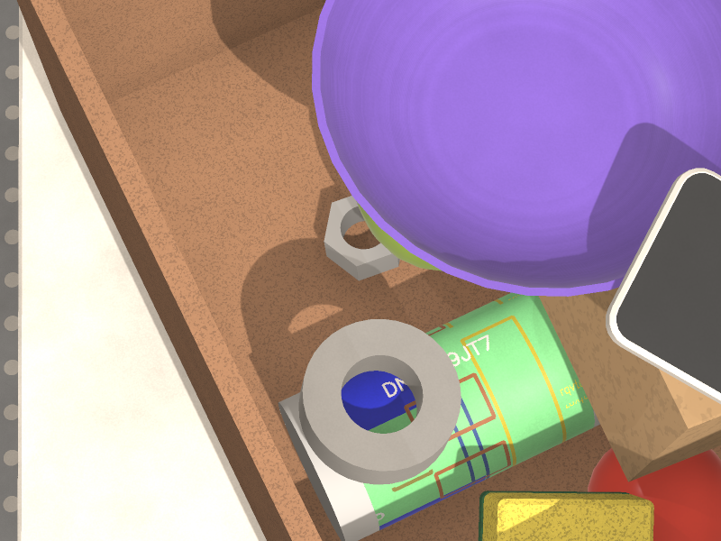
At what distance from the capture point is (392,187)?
843mm

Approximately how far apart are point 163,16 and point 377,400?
204mm

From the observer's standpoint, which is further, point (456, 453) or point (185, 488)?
point (185, 488)

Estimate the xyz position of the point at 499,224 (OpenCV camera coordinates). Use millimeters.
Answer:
(51, -17, 852)

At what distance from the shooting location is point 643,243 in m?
0.807

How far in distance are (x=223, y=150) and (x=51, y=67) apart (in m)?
0.140

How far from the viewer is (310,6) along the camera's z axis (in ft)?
3.477

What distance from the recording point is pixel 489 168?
86.0cm

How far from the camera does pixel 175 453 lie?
992 millimetres

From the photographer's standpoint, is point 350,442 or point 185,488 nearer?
point 350,442

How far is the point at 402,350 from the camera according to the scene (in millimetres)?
907

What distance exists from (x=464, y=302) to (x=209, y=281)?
0.112 metres

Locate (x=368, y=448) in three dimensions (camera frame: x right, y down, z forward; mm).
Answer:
(3, 68, 891)

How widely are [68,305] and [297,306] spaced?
10.1cm

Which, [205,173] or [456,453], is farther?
[205,173]

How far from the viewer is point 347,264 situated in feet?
3.299

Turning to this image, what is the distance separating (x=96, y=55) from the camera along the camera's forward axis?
1011mm

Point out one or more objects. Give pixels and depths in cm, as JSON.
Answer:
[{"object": "bowl", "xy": [519, 127], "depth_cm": 86.6}]
